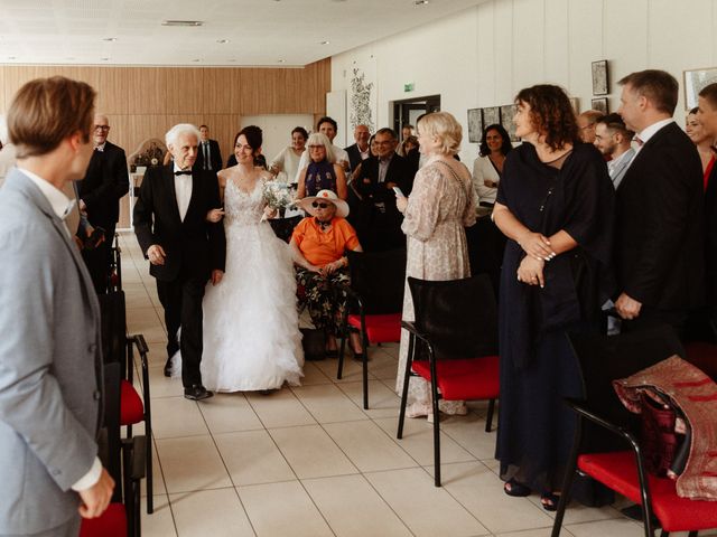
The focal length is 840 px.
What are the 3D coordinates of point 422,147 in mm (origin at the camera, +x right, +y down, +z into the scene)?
(376, -709, 4887)

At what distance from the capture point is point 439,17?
12117 millimetres

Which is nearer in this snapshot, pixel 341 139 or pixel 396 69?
pixel 396 69

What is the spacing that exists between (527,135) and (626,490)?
5.12ft

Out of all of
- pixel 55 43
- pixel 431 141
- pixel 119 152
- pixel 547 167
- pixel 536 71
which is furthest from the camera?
pixel 55 43

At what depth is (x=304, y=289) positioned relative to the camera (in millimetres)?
6551

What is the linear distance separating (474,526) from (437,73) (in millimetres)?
10183

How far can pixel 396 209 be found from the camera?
8.07 m

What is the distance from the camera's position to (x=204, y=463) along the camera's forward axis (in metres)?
4.32

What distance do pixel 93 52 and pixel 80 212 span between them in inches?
427

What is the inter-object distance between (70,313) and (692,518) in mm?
1895

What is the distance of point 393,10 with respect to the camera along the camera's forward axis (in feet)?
36.3

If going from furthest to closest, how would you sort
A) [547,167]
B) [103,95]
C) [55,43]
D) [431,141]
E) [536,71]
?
[103,95] → [55,43] → [536,71] → [431,141] → [547,167]

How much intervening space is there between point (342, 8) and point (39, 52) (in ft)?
23.1

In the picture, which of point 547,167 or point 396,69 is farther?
point 396,69

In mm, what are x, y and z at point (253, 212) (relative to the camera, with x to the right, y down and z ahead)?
(-682, -369, 5457)

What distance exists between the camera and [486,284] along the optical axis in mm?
4402

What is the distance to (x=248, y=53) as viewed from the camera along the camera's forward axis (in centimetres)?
1591

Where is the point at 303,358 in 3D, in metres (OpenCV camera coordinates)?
(-0.38, 0.62, 5.79)

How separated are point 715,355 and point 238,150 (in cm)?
307

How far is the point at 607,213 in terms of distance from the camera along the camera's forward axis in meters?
3.49

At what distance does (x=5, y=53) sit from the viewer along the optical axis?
15.3 meters

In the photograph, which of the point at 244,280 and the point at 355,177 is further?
the point at 355,177
